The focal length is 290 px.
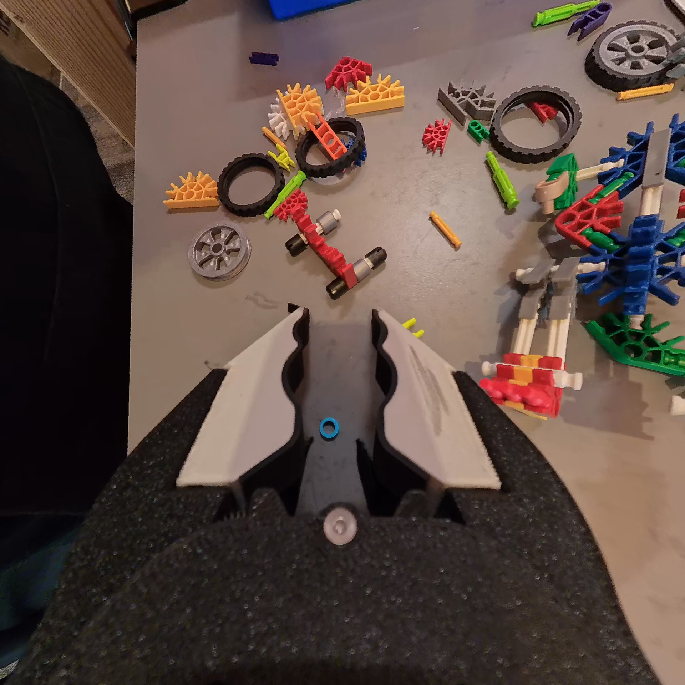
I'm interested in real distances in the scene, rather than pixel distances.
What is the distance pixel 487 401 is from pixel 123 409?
196 millimetres

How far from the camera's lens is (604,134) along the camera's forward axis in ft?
0.529

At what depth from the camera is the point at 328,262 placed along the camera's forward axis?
156 millimetres

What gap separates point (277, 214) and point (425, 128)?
106mm

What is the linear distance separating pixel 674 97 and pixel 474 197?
0.122 meters

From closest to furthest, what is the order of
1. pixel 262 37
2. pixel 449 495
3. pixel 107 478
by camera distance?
pixel 449 495 < pixel 107 478 < pixel 262 37

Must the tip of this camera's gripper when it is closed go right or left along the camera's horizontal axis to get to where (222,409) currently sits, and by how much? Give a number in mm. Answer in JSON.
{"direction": "left", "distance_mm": 34}

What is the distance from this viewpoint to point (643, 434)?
4.89 inches

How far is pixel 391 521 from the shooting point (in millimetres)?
52

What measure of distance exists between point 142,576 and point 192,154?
0.248 metres

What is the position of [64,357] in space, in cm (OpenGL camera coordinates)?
(-14.1, -0.8, -14.6)

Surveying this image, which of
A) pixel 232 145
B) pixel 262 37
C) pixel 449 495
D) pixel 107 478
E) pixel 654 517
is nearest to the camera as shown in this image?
pixel 449 495

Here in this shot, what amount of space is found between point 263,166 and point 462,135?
0.423 feet

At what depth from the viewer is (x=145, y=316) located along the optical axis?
179 millimetres

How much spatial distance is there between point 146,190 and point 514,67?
0.850 ft

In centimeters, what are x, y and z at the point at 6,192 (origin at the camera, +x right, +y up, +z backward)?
(-16.2, 7.2, -13.8)

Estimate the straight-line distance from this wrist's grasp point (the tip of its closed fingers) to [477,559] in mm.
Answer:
119

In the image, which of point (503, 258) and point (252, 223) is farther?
point (252, 223)

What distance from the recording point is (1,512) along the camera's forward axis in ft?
0.411

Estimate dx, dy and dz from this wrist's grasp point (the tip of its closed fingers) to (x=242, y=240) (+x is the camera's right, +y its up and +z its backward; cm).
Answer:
(-6.1, 4.7, -2.2)

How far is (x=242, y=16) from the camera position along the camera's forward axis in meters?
0.236

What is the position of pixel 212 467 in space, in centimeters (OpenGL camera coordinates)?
(-2.9, -2.8, -6.5)

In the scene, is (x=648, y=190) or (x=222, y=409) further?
(x=648, y=190)

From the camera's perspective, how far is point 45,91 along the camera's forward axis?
18.1 cm

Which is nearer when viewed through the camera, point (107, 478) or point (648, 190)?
point (648, 190)

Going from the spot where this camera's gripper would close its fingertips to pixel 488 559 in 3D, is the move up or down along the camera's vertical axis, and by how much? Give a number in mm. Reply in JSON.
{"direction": "down", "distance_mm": 51}

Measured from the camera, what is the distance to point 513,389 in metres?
0.099
